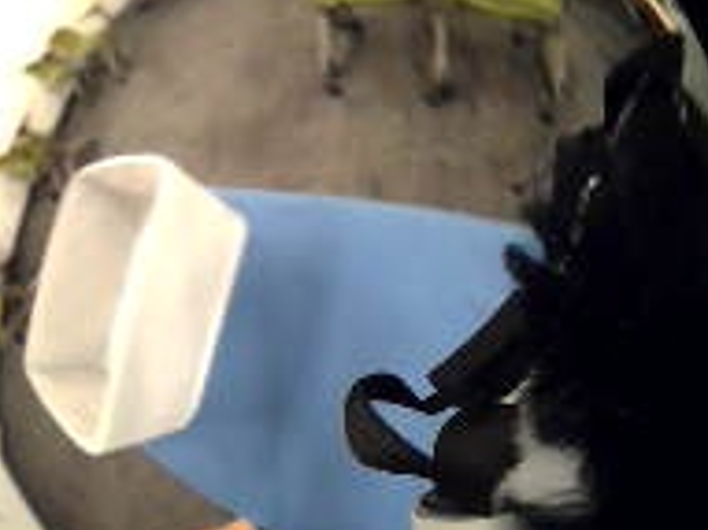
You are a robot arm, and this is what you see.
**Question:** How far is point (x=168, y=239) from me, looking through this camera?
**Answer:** 0.249 metres

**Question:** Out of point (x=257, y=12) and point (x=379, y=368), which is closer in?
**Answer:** point (x=379, y=368)

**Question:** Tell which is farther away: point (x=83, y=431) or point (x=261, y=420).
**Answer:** point (x=261, y=420)

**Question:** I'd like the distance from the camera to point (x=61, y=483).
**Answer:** 0.958 metres

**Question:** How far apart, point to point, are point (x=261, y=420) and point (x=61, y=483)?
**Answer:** 2.211 metres

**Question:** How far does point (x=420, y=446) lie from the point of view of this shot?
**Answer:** 0.324 metres

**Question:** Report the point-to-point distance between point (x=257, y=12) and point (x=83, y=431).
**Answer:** 2.387 metres

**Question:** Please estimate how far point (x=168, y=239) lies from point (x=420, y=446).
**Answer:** 0.367 metres

